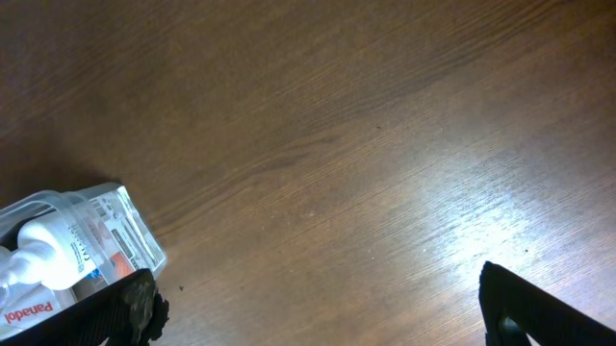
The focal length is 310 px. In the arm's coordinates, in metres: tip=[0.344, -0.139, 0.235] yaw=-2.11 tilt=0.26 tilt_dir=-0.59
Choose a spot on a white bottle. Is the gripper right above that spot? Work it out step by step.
White bottle: at (50, 260)
Where the gripper would land: (303, 167)
Gap right in the picture ≈ -0.198 m
Gap up in the picture ≈ -0.062 m
Picture right, in the arm's axes = (cos(yaw), sin(yaw)) = (cos(-2.11), sin(-2.11)) = (-0.513, -0.858)
Picture up, in the arm's axes = (-sin(yaw), cos(yaw)) = (0.858, -0.513)
Move = gap right * picture right + gap up * picture up = -0.198 * (-0.513, -0.858) + (-0.062) * (0.858, -0.513) = (0.048, 0.202) m
Goal = tip + move = (0.344, -0.139) + (0.048, 0.202) = (0.392, 0.063) m
Length of the move = sqrt(0.048^2 + 0.202^2) = 0.208 m
Lined up (within 0.02 m)? 0.208 >= 0.02, so no
